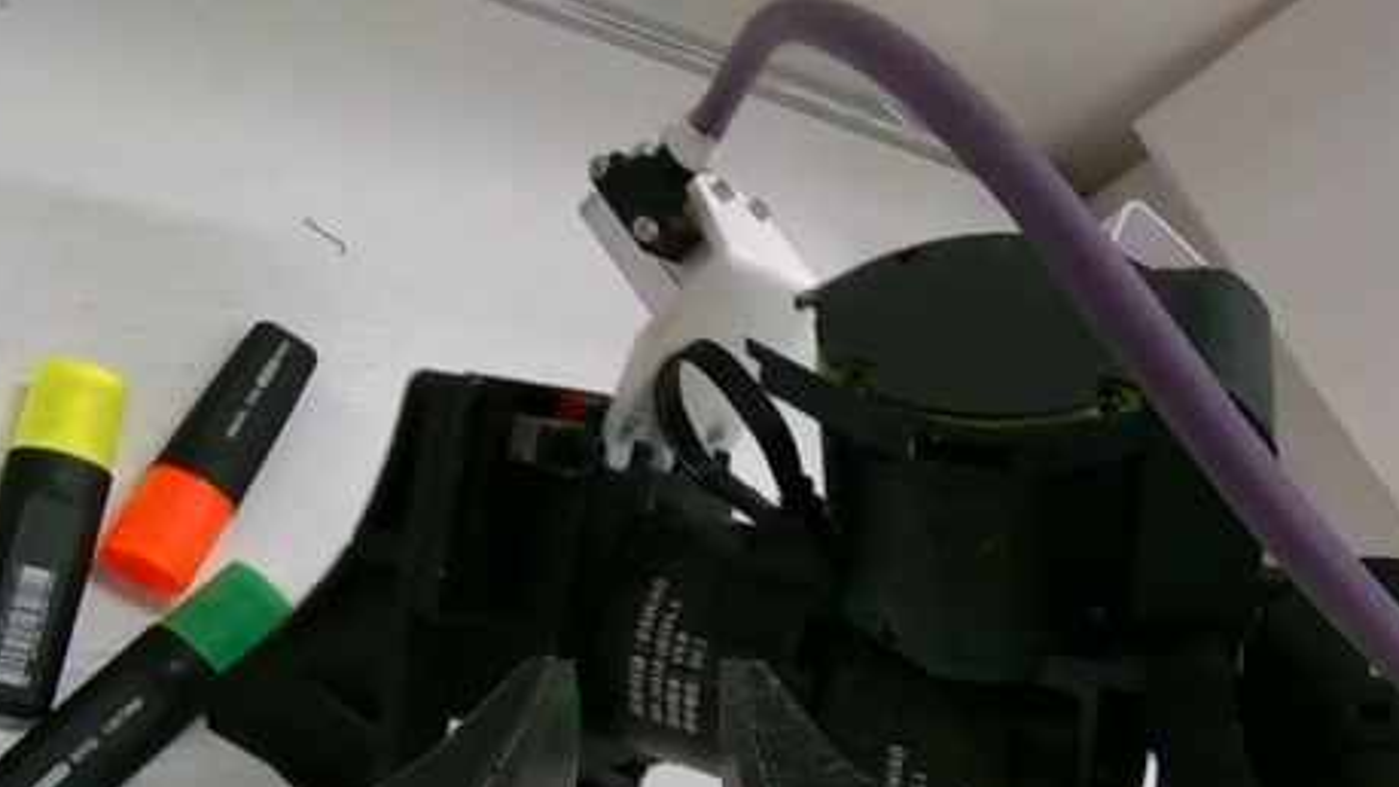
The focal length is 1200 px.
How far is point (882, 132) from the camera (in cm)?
76.3
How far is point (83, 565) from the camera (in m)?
0.32
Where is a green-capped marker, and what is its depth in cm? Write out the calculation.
Pixel: (68, 764)
Edge pixels: (86, 685), (150, 758)
Span in pixels = √((150 − 86)² + (758 − 685)²) = 97 px
Physical span ≈ 2.5 cm
Depth = focal length × physical span / span in pixels = 1200 × 2.5 / 97 = 30.9 cm
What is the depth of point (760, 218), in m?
0.26
